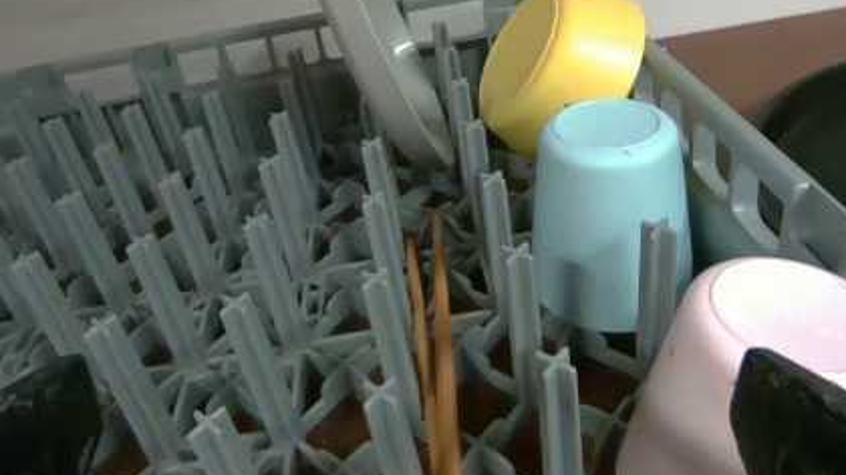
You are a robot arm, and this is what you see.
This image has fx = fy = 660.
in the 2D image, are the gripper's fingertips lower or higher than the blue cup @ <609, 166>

Lower

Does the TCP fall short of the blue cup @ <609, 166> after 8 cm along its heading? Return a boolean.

True

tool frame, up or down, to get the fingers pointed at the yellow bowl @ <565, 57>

down

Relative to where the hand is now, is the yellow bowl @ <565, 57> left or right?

right

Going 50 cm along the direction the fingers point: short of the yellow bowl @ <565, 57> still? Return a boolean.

False

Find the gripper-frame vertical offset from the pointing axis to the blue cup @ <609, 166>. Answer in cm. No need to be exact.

4 down

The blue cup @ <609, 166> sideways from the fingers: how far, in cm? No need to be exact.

7 right

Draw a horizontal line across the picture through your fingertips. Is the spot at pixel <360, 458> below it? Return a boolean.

True

